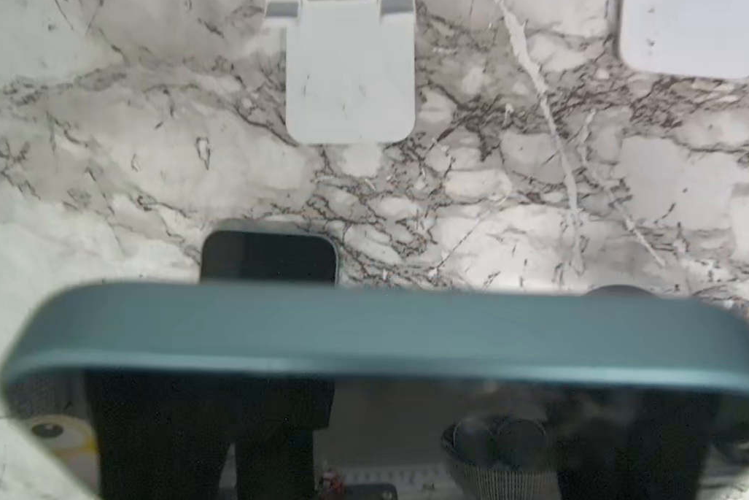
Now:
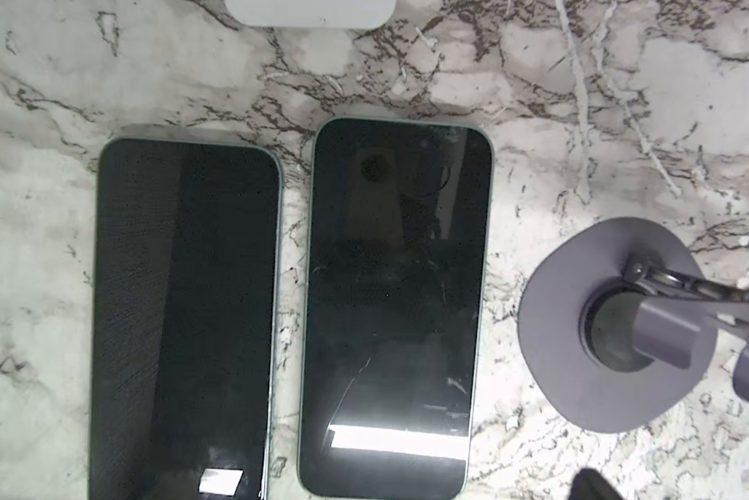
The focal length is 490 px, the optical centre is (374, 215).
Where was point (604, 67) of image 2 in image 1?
[588, 161]
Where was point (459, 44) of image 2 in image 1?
[467, 148]
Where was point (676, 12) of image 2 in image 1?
[647, 114]
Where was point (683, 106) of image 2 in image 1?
[661, 190]
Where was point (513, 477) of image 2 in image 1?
out of view
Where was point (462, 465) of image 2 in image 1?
out of view
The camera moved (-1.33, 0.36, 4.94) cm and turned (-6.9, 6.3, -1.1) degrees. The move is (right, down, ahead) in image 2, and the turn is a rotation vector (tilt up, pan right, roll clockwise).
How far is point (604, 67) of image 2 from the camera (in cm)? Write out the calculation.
Match in image 1: (588, 161)
Lens distortion: small, but non-square pixels can throw off triangulation
Depth by eye ~ 19.8 cm
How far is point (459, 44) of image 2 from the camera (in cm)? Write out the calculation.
Match in image 1: (467, 148)
Lens distortion: small, but non-square pixels can throw off triangulation
Depth by eye ~ 19.5 cm
